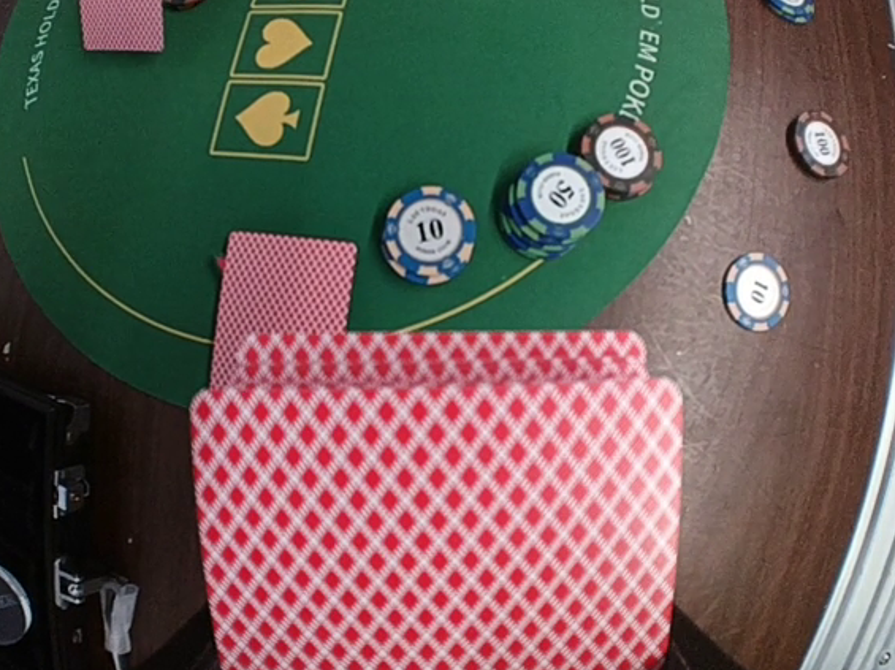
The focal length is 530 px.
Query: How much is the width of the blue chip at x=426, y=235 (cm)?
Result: about 4.1 centimeters
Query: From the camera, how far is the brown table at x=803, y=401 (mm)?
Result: about 237 millimeters
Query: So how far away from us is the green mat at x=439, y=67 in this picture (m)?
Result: about 0.248 meters
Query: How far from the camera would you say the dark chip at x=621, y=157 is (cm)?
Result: about 23.3 centimeters
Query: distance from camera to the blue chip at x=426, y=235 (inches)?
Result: about 9.1 inches
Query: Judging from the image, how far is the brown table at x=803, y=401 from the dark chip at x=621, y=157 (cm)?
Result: about 16.3 centimeters
